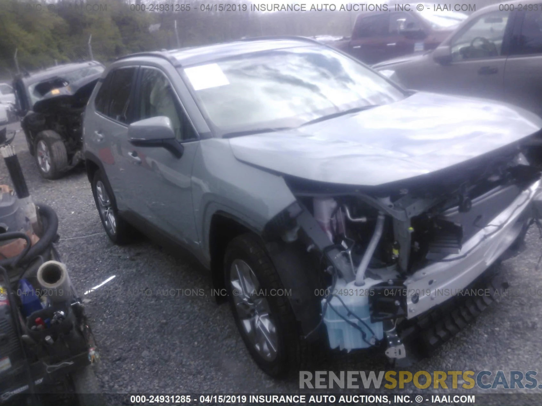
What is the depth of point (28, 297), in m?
2.283
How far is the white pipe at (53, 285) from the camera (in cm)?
222.9
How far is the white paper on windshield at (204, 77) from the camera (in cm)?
330.5
